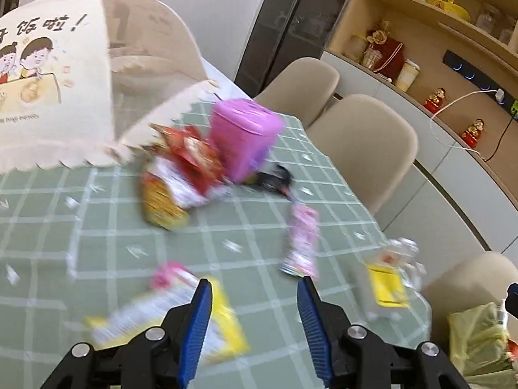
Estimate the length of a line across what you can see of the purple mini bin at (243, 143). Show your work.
True span ~ 8.7 cm
Edges: (209, 123), (267, 156)
Apparent span = sqrt((267 - 209)**2 + (156 - 123)**2) = 67 px
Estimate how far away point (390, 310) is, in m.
0.254
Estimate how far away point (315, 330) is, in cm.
8.5
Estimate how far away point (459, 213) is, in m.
0.709
